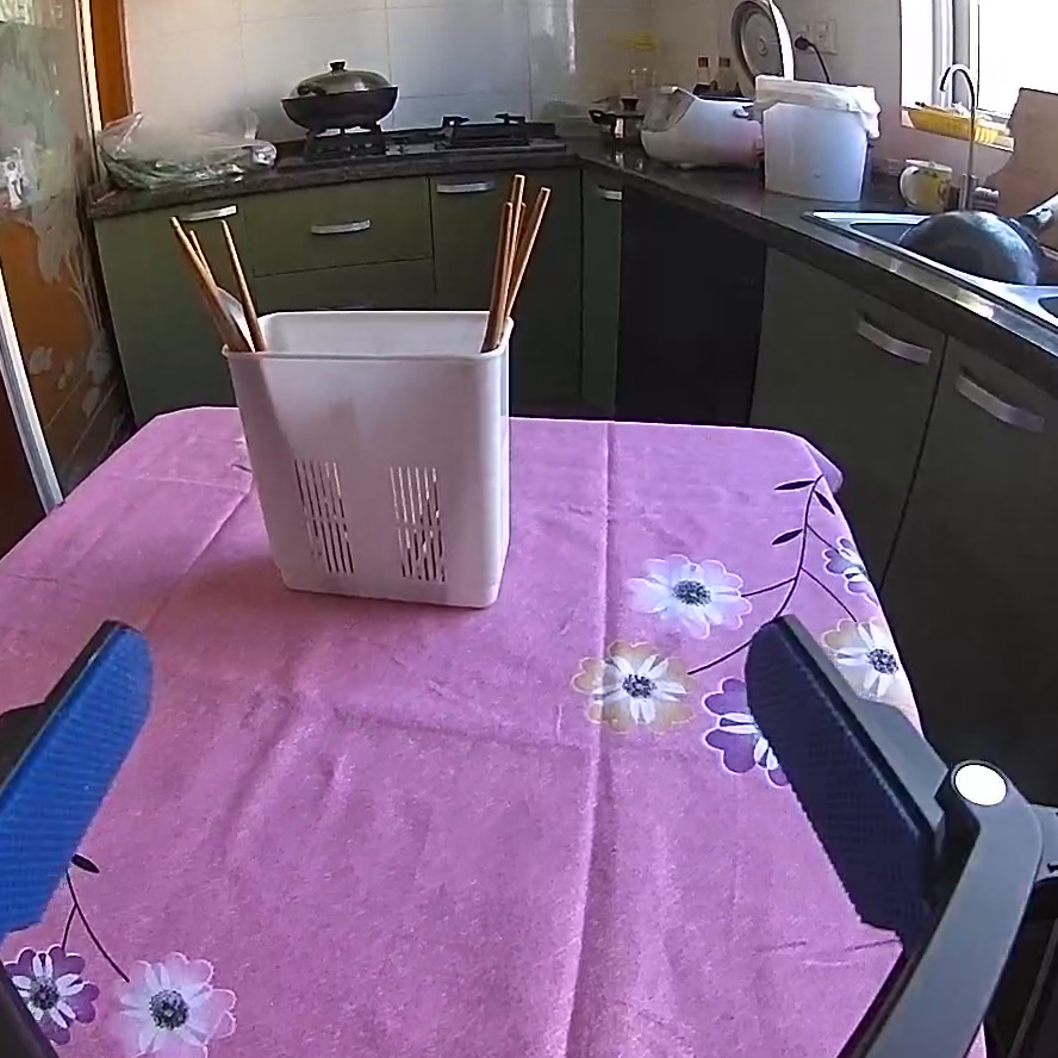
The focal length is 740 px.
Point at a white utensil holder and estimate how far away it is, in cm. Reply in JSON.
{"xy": [375, 421], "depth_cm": 35.9}
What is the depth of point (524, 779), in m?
0.303
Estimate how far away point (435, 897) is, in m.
0.252
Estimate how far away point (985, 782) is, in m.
0.062
